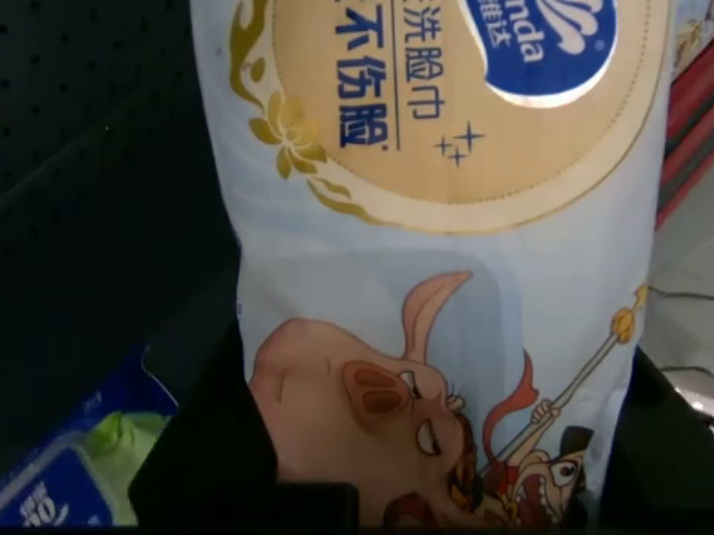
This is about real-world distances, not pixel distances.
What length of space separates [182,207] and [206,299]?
83 mm

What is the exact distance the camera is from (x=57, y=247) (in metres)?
0.387

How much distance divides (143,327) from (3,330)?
107 millimetres

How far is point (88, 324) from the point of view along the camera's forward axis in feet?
1.228

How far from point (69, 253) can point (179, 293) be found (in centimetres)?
9.5

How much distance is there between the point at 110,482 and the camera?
265 mm

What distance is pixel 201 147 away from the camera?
0.411 metres

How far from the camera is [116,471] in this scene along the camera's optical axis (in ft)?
0.883

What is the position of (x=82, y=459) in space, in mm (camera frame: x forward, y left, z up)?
(274, 150, -106)

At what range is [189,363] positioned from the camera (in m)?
0.345

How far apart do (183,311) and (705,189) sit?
1.496 metres

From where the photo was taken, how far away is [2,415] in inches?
14.05

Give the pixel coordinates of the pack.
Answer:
(441,254)

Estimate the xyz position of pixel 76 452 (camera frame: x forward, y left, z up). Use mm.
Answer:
(277, 155, -103)

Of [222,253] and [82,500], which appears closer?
[82,500]

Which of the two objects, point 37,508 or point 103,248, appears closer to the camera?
point 37,508

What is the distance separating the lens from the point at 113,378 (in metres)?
0.302
